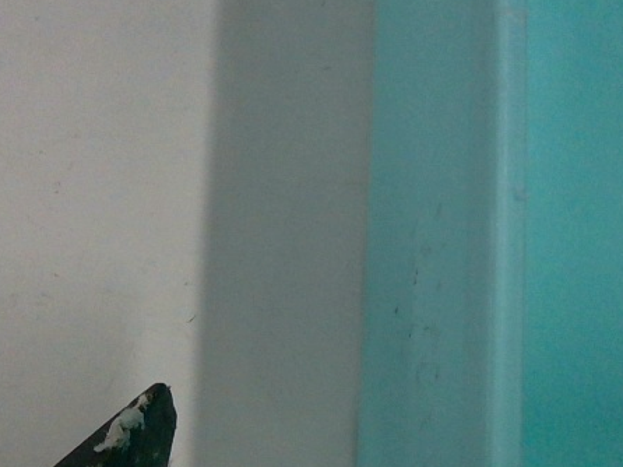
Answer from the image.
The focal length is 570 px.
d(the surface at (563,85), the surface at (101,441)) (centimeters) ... 15
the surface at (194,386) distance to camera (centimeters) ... 14
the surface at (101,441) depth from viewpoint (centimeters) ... 8
